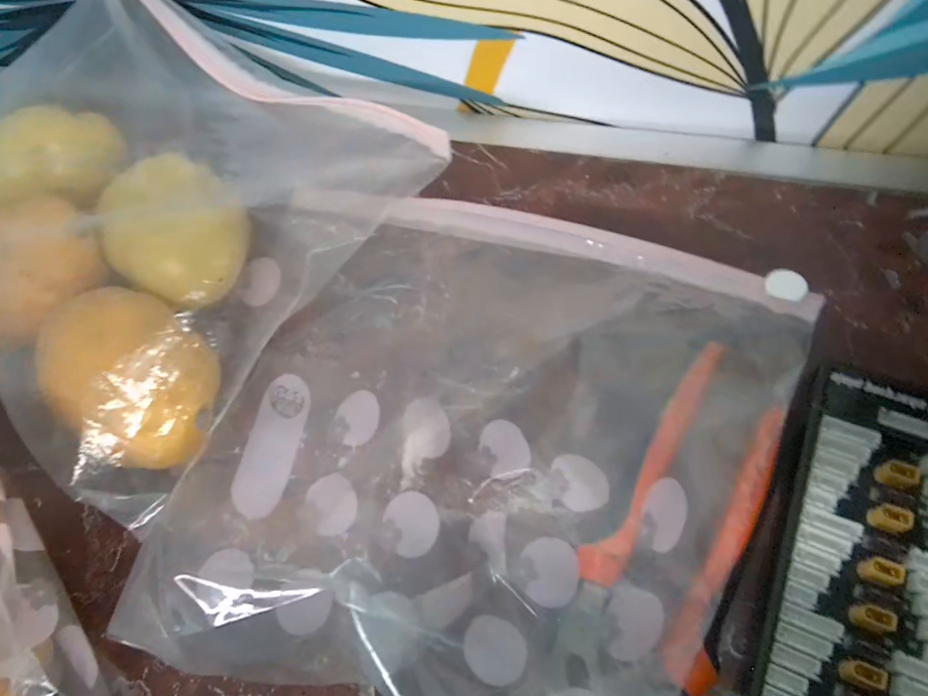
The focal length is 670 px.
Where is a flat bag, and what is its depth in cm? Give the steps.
Location: (459, 435)
Edge pixels: (382, 694), (567, 222)
Size in pixels = √((567 − 382)² + (694 − 222)²) = 507 px
True size ≈ 20.6 cm
Distance from the camera = focal length × true size ÷ size in pixels = 670 × 20.6 ÷ 507 = 27.2 cm
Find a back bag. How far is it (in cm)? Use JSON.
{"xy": [284, 176], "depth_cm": 31.5}
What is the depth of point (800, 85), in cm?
32.7
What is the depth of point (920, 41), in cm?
29.2
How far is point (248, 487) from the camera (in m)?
0.309
